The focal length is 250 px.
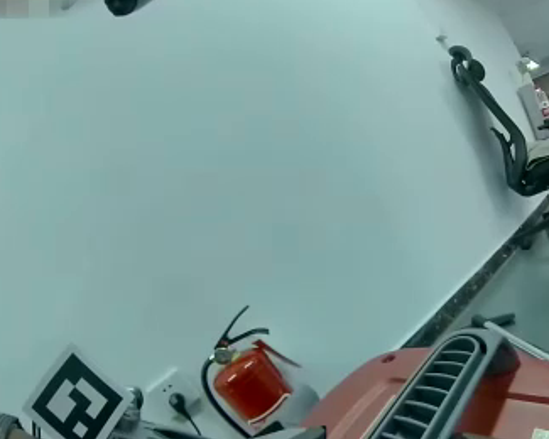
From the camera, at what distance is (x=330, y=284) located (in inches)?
27.05

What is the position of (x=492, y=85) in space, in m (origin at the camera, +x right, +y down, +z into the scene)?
(1.310, -1.052, 1.334)

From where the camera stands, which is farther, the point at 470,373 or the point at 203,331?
the point at 203,331

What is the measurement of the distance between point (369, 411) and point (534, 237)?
1669 mm

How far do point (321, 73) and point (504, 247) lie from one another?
1.171 metres

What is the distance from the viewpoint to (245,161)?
723 millimetres

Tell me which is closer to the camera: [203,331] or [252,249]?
[203,331]

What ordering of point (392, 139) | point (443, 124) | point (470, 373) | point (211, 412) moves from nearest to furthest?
point (470, 373), point (211, 412), point (392, 139), point (443, 124)

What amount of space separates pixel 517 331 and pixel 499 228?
0.732m

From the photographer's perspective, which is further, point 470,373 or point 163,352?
point 163,352

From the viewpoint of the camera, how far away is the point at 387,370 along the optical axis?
149mm

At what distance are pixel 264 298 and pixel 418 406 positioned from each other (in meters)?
0.583

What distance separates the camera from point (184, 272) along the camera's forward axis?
2.013ft

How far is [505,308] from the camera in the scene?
2.061ft

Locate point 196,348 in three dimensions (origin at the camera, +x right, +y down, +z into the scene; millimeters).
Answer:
(-196, 278, 568)

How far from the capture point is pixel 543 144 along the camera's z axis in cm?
76.8

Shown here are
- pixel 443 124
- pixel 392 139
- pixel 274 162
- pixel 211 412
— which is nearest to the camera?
pixel 211 412

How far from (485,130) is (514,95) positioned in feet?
2.957

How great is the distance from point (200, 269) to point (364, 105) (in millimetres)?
746

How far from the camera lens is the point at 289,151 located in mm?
765

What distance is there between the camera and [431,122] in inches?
39.09

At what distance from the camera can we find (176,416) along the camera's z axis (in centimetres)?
50.2

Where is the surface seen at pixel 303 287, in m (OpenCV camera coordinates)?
(0.069, 0.176, 0.667)
